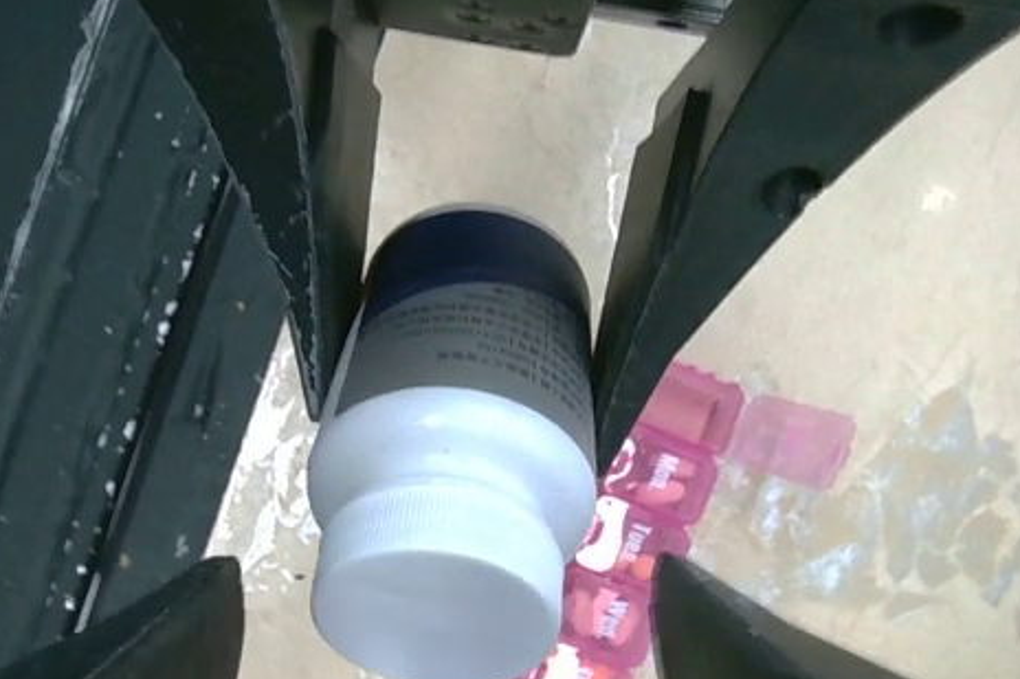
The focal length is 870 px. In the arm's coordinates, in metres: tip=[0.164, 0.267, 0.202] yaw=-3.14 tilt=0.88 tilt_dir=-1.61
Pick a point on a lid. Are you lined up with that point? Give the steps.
Lid: pixel (438, 583)
Where the gripper would land if it went straight down: (444, 574)
Offset right in the picture ≈ -0.002 m
Offset up in the picture ≈ 0.002 m
Picture right, in the arm's axes = (cos(yaw), sin(yaw)) = (cos(-3.14), sin(-3.14)) = (-1.000, -0.002)
Picture up, in the arm's axes = (-sin(yaw), cos(yaw)) = (0.002, -1.000)
Move = offset right × picture right + offset up × picture up = -0.002 × (-1.000, -0.002) + 0.002 × (0.002, -1.000) = (0.002, -0.002) m
Target = tip + move = (0.164, 0.267) + (0.002, -0.002) = (0.166, 0.265) m
Length of the move = √(0.002² + (-0.002)²) = 0.003 m
Lined up (within 0.02 m)? 0.003 < 0.02, so yes
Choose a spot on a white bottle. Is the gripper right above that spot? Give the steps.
White bottle: pixel (451, 466)
Where the gripper would land if it went straight down: (444, 574)
Offset right in the picture ≈ 0.000 m
Offset up in the picture ≈ 0.019 m
Picture right, in the arm's axes = (cos(yaw), sin(yaw)) = (cos(-3.14), sin(-3.14)) = (-1.000, -0.002)
Picture up, in the arm's axes = (-sin(yaw), cos(yaw)) = (0.002, -1.000)
Move = offset right × picture right + offset up × picture up = 0.000 × (-1.000, -0.002) + 0.019 × (0.002, -1.000) = (0.000, -0.019) m
Target = tip + move = (0.164, 0.267) + (0.000, -0.019) = (0.164, 0.248) m
Length of the move = √(0.000² + (-0.019)²) = 0.019 m
Lined up (within 0.02 m)? 0.019 < 0.02, so yes
